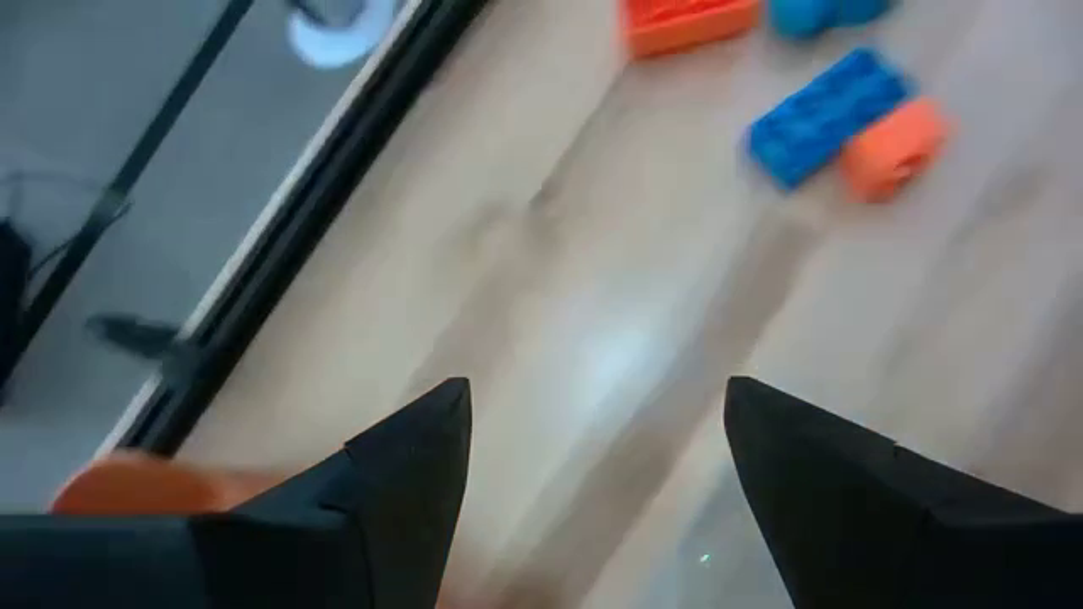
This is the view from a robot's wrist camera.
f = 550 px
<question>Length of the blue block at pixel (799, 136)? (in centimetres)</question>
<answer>about 6.6 cm</answer>
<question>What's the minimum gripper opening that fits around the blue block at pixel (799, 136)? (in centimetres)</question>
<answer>about 2.9 cm</answer>
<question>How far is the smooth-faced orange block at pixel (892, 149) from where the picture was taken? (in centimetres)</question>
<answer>about 22.0 cm</answer>
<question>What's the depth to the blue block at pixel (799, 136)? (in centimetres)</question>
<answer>about 24.0 cm</answer>
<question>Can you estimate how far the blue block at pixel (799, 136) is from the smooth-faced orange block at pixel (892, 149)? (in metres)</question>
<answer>about 0.037 m</answer>
